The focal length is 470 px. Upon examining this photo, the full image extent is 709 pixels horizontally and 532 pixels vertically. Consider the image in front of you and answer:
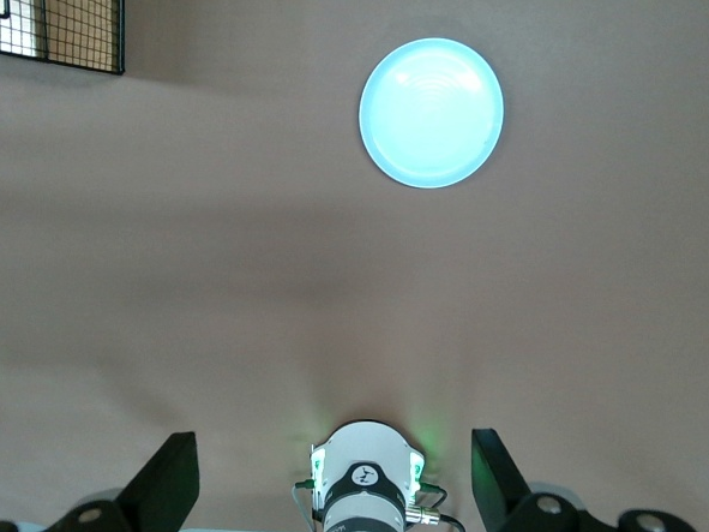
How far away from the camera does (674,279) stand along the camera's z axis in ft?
2.137

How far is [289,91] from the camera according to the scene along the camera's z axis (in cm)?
61.4

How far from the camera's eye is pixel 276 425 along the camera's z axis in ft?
2.543

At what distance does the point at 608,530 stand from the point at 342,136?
1.902ft

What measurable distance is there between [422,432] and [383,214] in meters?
0.371

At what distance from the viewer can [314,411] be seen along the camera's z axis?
2.496 feet

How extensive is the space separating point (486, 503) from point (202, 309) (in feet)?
2.128

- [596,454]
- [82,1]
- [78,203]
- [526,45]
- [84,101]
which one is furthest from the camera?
[596,454]

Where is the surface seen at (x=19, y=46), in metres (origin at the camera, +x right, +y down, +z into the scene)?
(-0.317, -0.208, 0.446)

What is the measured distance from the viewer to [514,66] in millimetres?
585

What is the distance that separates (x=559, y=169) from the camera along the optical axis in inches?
24.35

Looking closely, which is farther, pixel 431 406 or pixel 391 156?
pixel 431 406

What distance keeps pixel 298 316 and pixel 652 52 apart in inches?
23.20

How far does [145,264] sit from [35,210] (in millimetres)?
176

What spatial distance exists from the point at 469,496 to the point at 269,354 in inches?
16.83

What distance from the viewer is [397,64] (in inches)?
23.16

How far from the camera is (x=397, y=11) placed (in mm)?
576

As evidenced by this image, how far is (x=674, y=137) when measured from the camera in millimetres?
595

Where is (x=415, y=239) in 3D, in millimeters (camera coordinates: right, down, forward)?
(87, -37, 662)

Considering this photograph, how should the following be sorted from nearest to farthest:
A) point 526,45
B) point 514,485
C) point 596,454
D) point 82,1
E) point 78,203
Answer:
point 514,485 → point 82,1 → point 526,45 → point 78,203 → point 596,454

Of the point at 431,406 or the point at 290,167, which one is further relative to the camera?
the point at 431,406

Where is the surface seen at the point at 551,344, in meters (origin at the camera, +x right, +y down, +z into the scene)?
(0.299, 0.119, 0.695)

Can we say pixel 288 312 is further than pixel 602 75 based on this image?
Yes
